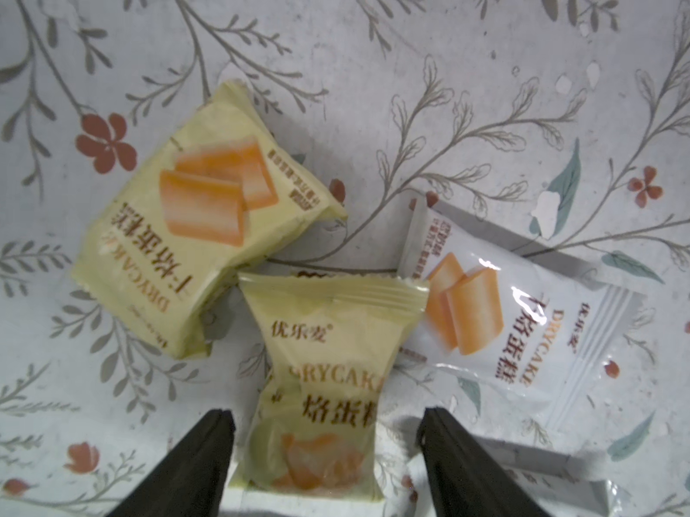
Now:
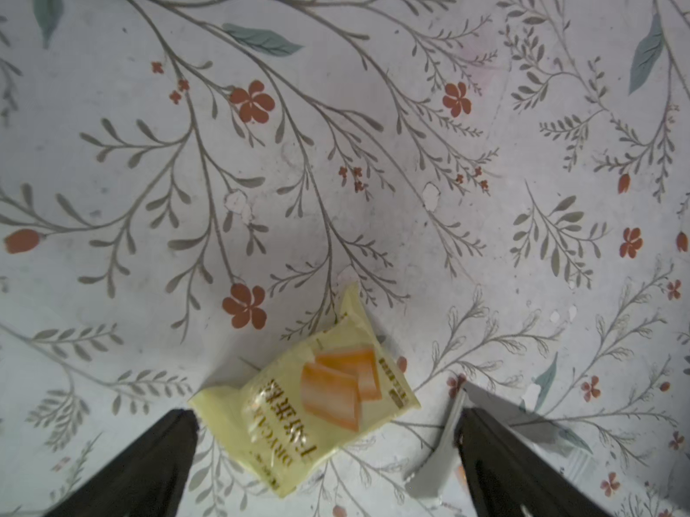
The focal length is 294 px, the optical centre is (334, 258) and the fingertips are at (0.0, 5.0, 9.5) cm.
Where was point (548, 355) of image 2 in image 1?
[563, 145]
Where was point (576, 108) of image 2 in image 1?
out of view
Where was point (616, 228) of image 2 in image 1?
out of view
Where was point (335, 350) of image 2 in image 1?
[202, 151]
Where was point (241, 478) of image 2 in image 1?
[159, 362]
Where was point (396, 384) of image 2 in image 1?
[298, 183]
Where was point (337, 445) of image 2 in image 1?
[215, 267]
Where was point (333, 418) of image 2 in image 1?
[205, 233]
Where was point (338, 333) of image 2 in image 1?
[204, 127]
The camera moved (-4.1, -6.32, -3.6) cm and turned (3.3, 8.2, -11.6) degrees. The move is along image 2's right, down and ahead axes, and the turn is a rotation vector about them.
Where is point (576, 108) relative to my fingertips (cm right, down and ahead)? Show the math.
Same point in image 1: out of view, so can't triangulate
Depth ~ 14.4 cm
Right of the camera ~ 11.9 cm
Down from the camera ~ -6.9 cm
Offset = (right, down, depth) - fingertips = (11.9, -6.9, 14.4) - (0.0, 5.0, 9.5) = (11.9, -11.9, 4.9) cm
If I closed now, would that point be between the fingertips? no
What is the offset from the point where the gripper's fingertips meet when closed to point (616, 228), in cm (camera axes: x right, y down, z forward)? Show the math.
Same point in image 1: out of view, so can't triangulate
Depth ~ 15.6 cm
Right of the camera ~ 15.1 cm
Down from the camera ~ -1.5 cm
Offset = (right, down, depth) - fingertips = (15.1, -1.5, 15.6) - (0.0, 5.0, 9.5) = (15.1, -6.5, 6.1) cm
If I closed now, would that point be between the fingertips? no
